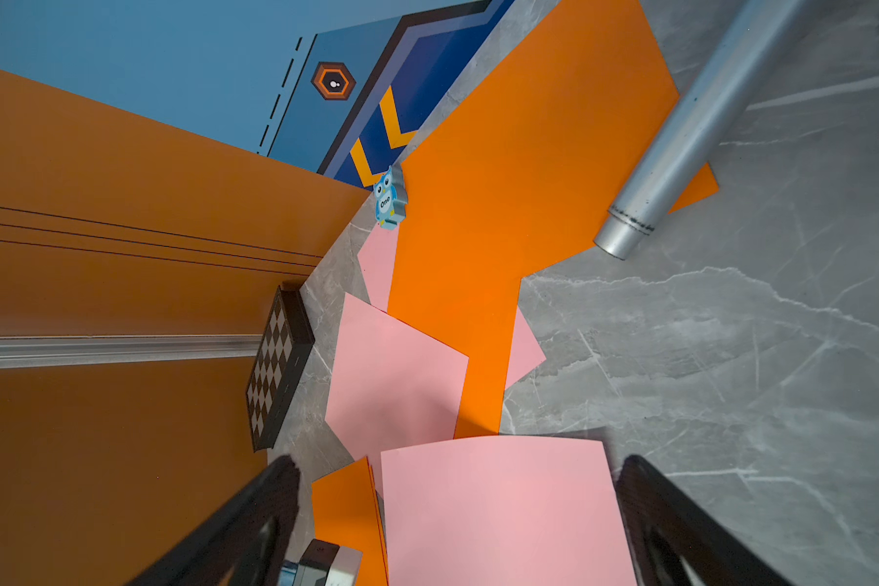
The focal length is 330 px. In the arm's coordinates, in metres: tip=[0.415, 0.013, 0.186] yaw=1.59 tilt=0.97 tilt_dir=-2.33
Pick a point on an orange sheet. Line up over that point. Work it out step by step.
Orange sheet: at (519, 172)
Going straight down, the gripper lands at: (653, 401)
Gap right in the picture ≈ -0.100 m
Gap up in the picture ≈ 0.183 m
Picture right, in the arm's axes = (cos(yaw), sin(yaw)) = (cos(1.59), sin(1.59)) = (-0.019, 1.000)
Picture up, in the arm's axes = (-sin(yaw), cos(yaw)) = (-1.000, -0.019)
Move = gap right · picture right + gap up · picture up = -0.100 · (-0.019, 1.000) + 0.183 · (-1.000, -0.019) = (-0.181, -0.103) m
Goal = tip + move = (0.415, 0.013) + (-0.181, -0.103) = (0.234, -0.090) m
Distance to move = √((-0.181)² + (-0.103)²) = 0.208 m
Lined up to begin with (within 0.02 m)? 0.208 ≥ 0.02, so no
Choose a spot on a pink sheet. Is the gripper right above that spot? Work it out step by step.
Pink sheet: at (503, 507)
Going straight down, the gripper lands at: (653, 401)
Gap right in the picture ≈ -0.125 m
Gap up in the picture ≈ -0.100 m
Picture right, in the arm's axes = (cos(yaw), sin(yaw)) = (cos(1.59), sin(1.59)) = (-0.019, 1.000)
Picture up, in the arm's axes = (-sin(yaw), cos(yaw)) = (-1.000, -0.019)
Move = gap right · picture right + gap up · picture up = -0.125 · (-0.019, 1.000) + (-0.100) · (-1.000, -0.019) = (0.102, -0.123) m
Goal = tip + move = (0.415, 0.013) + (0.102, -0.123) = (0.517, -0.110) m
Distance to move = √(0.102² + (-0.123)²) = 0.160 m
Lined up (within 0.02 m)? 0.160 ≥ 0.02, so no
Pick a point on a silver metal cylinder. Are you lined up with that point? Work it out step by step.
Silver metal cylinder: at (763, 29)
Going straight down, the gripper lands at: (653, 401)
Gap right in the picture ≈ 0.075 m
Gap up in the picture ≈ 0.183 m
Picture right, in the arm's axes = (cos(yaw), sin(yaw)) = (cos(1.59), sin(1.59)) = (-0.019, 1.000)
Picture up, in the arm's axes = (-sin(yaw), cos(yaw)) = (-1.000, -0.019)
Move = gap right · picture right + gap up · picture up = 0.075 · (-0.019, 1.000) + 0.183 · (-1.000, -0.019) = (-0.184, 0.072) m
Goal = tip + move = (0.415, 0.013) + (-0.184, 0.072) = (0.231, 0.085) m
Distance to move = √((-0.184)² + 0.072²) = 0.198 m
Lined up (within 0.02 m)? 0.198 ≥ 0.02, so no
